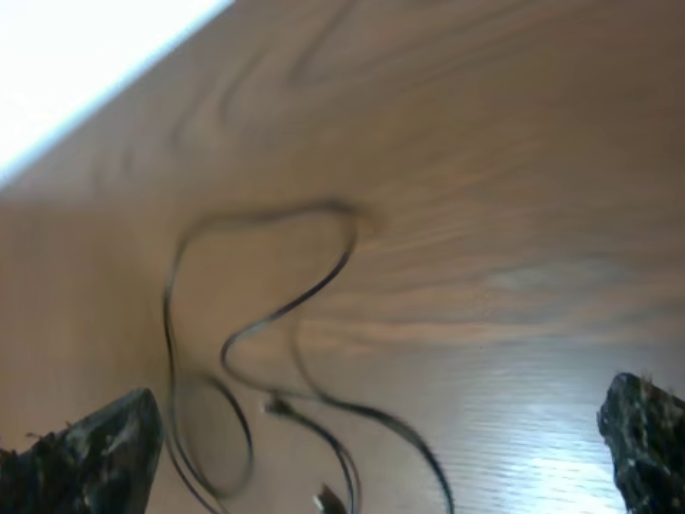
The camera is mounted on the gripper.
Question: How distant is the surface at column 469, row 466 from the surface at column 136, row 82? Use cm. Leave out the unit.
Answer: 54.8

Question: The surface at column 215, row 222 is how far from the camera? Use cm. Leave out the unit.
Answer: 49.4

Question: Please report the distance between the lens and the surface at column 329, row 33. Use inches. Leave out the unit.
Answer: 14.9

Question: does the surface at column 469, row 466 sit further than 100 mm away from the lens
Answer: Yes.

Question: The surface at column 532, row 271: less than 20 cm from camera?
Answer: No.

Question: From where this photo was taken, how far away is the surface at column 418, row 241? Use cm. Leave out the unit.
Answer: 34.5

